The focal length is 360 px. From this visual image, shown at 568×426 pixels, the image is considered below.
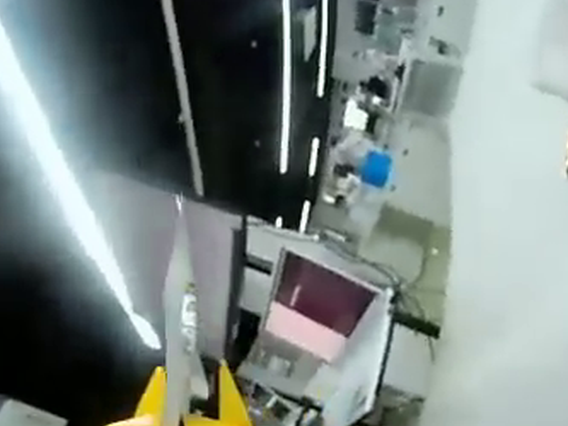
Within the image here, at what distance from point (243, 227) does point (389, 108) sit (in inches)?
178.27

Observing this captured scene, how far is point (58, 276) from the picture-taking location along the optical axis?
2.228m

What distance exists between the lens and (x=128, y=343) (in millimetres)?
3138

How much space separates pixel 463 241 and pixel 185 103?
292.4 centimetres

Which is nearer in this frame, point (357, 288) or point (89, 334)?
point (357, 288)

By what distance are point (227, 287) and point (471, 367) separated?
1.650ft

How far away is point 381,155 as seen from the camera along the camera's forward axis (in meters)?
3.036

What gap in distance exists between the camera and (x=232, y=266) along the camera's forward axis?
27.05 inches

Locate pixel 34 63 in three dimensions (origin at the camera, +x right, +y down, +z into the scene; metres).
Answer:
(-1.448, -1.008, 1.726)

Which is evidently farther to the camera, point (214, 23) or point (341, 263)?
point (214, 23)

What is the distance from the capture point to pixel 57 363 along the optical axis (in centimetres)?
233.0

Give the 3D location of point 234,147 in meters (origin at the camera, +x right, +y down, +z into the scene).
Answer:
(-0.566, -0.786, 4.259)

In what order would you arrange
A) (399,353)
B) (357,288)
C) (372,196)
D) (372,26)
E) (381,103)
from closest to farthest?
(357,288), (399,353), (372,196), (372,26), (381,103)

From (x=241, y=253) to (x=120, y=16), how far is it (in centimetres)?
245.9

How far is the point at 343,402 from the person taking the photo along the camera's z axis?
0.651 metres

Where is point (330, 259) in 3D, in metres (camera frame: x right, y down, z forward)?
(0.094, 0.091, 0.721)

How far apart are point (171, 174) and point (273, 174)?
196.0cm

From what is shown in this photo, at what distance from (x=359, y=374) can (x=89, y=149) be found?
7.997ft

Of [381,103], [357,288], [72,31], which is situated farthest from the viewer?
[381,103]

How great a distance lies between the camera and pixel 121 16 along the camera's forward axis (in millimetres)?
2248

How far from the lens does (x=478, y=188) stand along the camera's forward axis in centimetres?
70.6

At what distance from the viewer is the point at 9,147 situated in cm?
165.3

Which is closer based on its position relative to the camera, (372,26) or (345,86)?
(372,26)
